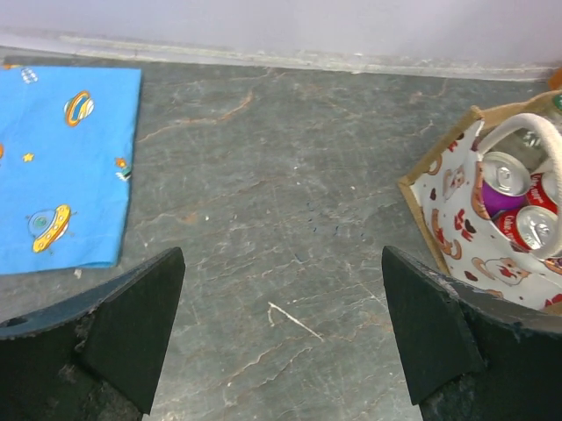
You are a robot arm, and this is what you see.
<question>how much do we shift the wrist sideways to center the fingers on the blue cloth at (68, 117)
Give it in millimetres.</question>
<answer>left by 268</answer>
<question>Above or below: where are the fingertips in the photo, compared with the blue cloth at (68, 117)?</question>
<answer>below</answer>
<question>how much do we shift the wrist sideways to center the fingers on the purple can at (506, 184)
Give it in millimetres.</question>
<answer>right by 221</answer>
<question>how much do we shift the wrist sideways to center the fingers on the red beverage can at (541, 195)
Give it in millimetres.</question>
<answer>right by 260</answer>
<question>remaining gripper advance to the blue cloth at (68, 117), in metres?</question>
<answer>0.282</answer>
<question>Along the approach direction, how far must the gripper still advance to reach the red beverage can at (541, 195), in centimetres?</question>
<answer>14.6</answer>
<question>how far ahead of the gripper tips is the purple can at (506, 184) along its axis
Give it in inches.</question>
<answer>6.0</answer>
